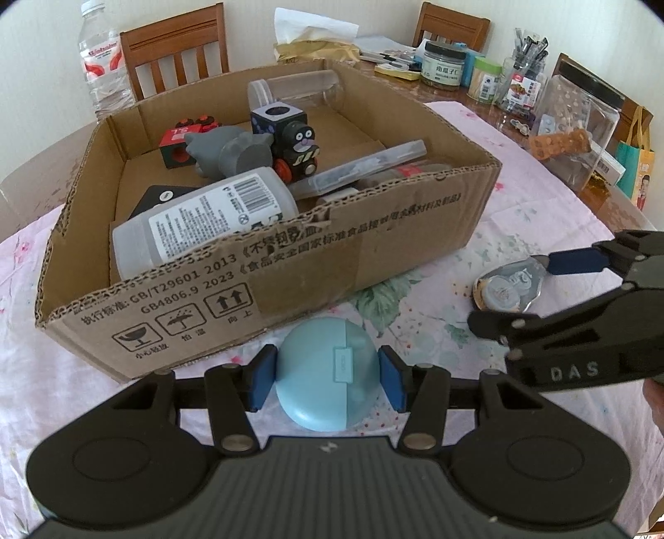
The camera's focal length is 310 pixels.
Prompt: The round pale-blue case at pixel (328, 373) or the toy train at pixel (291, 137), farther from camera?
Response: the toy train

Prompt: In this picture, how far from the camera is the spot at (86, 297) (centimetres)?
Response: about 9.2 centimetres

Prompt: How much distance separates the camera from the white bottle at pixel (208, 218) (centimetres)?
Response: about 12.0 centimetres

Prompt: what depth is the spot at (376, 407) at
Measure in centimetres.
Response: about 14.8 centimetres

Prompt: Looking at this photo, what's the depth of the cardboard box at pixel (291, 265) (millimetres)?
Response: about 133 millimetres

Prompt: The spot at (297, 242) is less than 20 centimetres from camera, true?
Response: yes

